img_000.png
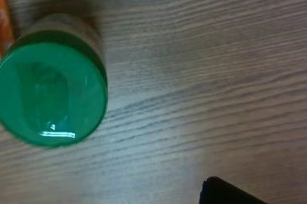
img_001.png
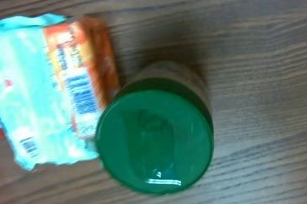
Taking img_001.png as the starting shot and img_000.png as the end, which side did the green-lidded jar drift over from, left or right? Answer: right
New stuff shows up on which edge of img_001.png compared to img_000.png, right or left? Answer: left
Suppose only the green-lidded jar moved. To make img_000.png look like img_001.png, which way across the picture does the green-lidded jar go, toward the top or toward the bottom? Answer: toward the bottom
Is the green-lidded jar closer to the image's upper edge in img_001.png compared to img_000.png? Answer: no
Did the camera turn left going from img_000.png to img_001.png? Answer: yes
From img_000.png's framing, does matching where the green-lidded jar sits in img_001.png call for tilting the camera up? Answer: yes
